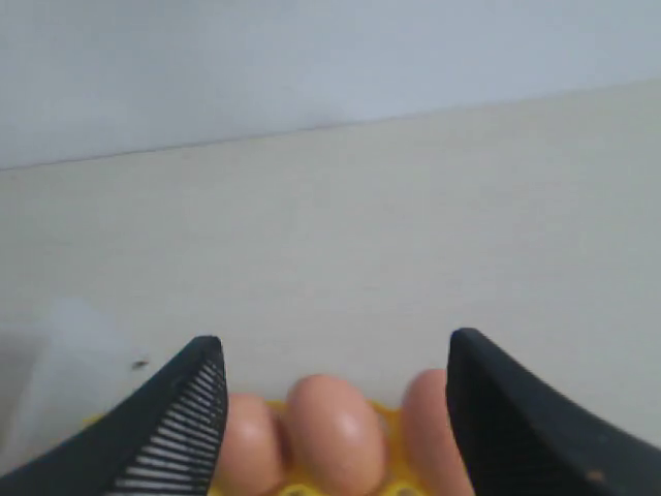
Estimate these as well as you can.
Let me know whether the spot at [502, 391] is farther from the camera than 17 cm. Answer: no
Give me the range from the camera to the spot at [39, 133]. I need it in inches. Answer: 17.8 in
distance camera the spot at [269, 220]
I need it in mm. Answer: 387 mm
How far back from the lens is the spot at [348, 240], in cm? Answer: 36.3 cm
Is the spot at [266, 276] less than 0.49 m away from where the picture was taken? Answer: yes
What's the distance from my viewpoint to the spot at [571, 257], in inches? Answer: 12.7 in
